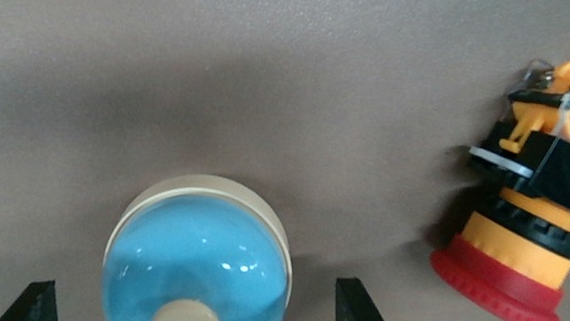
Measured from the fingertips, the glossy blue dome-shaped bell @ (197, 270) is 40 mm away.
